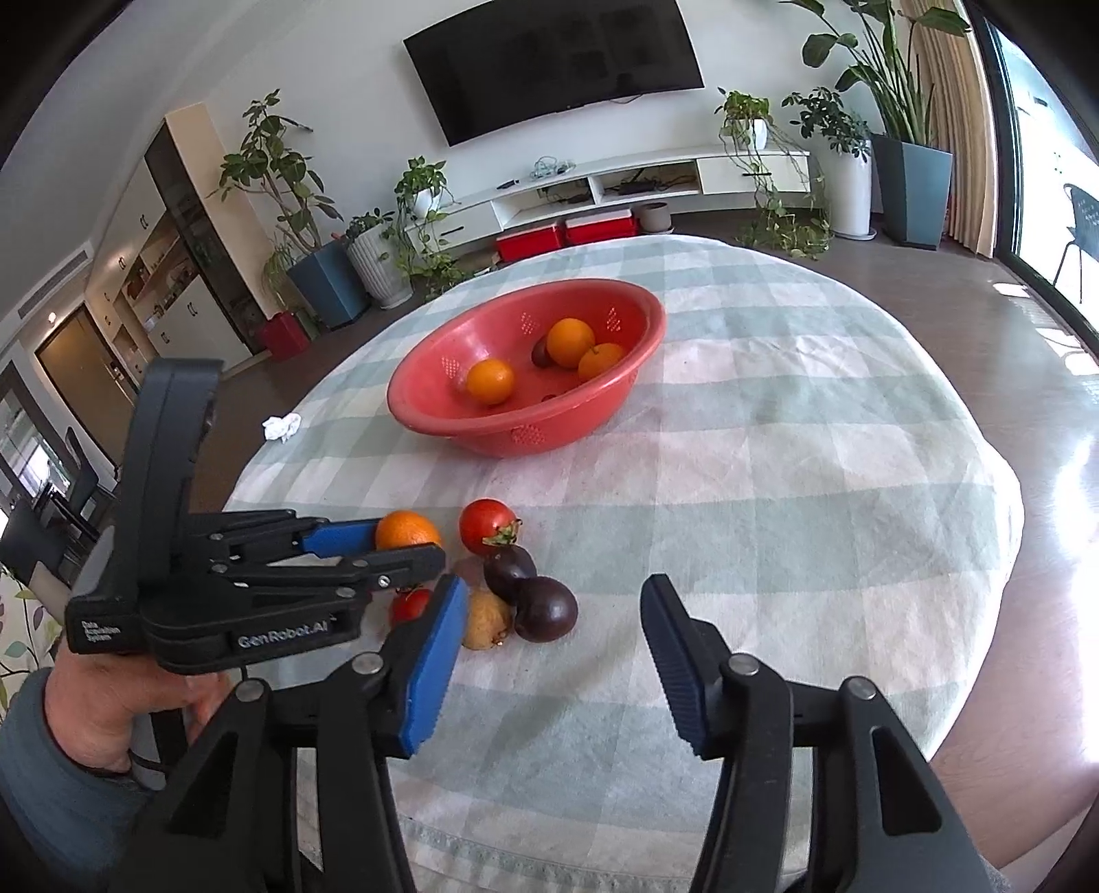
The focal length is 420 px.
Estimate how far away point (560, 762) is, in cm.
14.6
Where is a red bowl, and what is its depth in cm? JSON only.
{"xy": [429, 382], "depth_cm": 31.0}
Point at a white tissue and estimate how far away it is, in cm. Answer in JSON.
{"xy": [276, 429], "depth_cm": 42.3}
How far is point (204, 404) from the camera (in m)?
0.099
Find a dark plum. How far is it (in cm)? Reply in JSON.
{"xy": [547, 612], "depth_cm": 17.9}
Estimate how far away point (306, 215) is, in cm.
190.3
